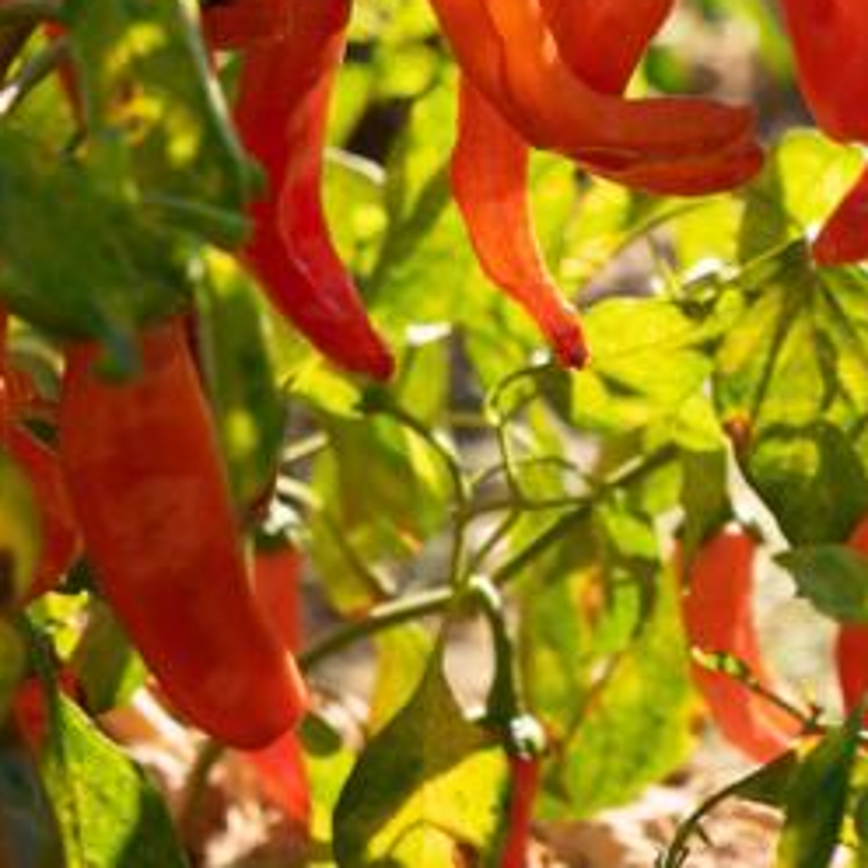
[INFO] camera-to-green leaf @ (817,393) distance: 1.3 meters
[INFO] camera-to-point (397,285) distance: 1.5 meters
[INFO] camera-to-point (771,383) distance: 1.3 meters
